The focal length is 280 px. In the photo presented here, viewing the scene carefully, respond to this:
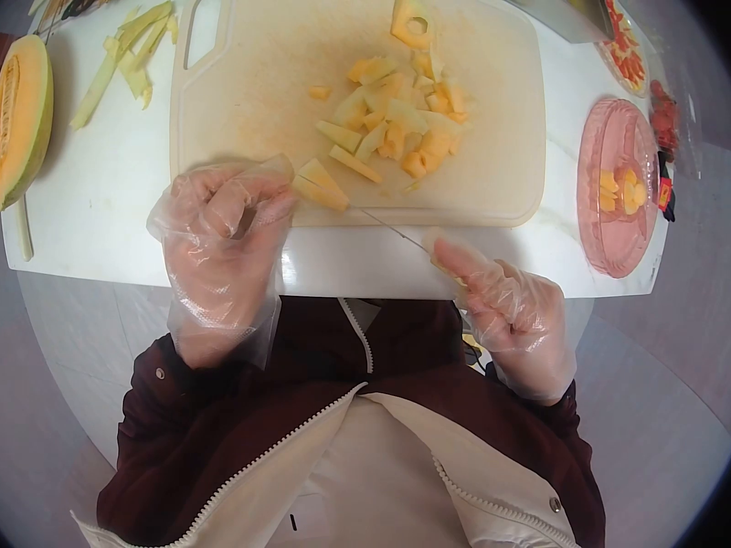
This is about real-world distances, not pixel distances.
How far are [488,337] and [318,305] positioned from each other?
0.181 metres

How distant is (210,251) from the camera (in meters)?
0.139

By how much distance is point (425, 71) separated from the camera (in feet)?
0.568

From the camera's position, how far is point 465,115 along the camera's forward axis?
0.613 feet

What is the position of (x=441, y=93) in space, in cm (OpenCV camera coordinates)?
(6.2, -13.9, 18.2)

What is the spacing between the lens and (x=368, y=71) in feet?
0.514

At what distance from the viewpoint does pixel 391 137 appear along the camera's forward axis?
0.183 metres

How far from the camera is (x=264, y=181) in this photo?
16.3cm

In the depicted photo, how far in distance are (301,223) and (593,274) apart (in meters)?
0.396

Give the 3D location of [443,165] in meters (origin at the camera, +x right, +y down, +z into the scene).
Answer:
(0.064, -0.086, 0.207)

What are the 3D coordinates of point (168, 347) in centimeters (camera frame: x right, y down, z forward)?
(-16.9, 6.6, 19.4)

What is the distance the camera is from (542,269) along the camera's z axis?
27.3 cm

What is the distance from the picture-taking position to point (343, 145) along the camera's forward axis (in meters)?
0.185

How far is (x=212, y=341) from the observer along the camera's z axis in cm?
17.9

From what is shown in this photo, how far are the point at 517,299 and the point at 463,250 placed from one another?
1.86 inches
